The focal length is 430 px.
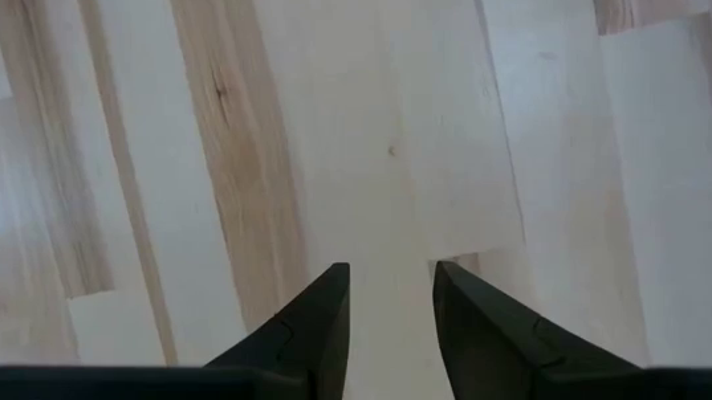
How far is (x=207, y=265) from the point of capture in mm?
197

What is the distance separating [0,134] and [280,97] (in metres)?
0.138

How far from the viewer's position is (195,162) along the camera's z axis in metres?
0.194

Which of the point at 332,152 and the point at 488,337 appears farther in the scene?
the point at 332,152

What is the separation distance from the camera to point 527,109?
0.180 metres

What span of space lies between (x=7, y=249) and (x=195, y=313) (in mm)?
100

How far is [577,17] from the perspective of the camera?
0.176m

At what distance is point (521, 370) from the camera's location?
6.0 cm

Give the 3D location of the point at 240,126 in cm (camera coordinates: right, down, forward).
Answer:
(-5.1, -3.3, 19.1)

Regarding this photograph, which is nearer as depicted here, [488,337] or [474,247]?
[488,337]

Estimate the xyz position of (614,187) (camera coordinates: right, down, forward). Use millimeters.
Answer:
(108, -5, 180)

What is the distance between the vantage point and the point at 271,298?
19.6 cm

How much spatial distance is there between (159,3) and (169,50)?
2.1cm

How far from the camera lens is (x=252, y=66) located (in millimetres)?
189

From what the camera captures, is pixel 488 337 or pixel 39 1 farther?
pixel 39 1

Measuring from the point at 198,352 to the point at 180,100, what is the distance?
11.8 centimetres

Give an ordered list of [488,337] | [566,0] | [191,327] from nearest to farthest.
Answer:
[488,337] → [566,0] → [191,327]

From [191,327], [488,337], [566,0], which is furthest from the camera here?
[191,327]

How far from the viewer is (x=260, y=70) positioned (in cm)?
18.9

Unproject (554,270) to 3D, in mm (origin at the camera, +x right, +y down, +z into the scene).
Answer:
(85, 30, 184)

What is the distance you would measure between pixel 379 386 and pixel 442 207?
0.086 meters

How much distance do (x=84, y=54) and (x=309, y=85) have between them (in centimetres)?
10.6

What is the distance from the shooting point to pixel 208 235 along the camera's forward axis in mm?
196
